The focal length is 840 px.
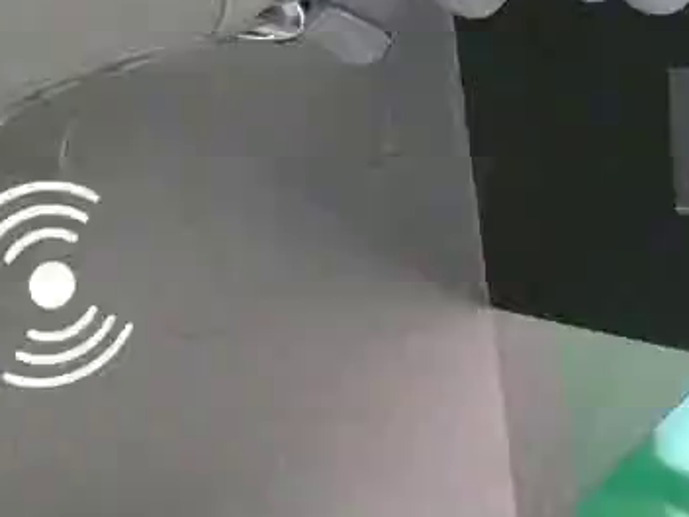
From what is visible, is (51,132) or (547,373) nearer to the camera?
(51,132)

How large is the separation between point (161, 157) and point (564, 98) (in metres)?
0.127

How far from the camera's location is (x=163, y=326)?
24.0cm

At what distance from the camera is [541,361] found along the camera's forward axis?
0.361 metres

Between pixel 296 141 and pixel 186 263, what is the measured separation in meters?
0.050

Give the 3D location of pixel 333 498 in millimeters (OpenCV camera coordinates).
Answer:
(-2, 80, 289)

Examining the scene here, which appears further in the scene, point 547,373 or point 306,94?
point 547,373

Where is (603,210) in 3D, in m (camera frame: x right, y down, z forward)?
(0.086, -0.016, 0.267)

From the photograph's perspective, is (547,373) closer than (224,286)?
No

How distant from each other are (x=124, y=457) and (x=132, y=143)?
83 mm

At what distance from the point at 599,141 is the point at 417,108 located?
0.066 metres

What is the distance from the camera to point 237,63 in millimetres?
243

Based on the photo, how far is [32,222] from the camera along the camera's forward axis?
213mm

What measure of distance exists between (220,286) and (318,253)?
0.117ft

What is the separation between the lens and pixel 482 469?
13.49 inches

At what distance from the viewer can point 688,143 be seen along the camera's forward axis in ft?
0.772

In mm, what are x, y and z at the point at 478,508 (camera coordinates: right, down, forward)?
(56, 103, 345)

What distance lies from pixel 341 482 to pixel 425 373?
50mm

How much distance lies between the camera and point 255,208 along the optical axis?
0.254 meters

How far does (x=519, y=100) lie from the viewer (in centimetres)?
28.2

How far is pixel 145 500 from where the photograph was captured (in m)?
0.243
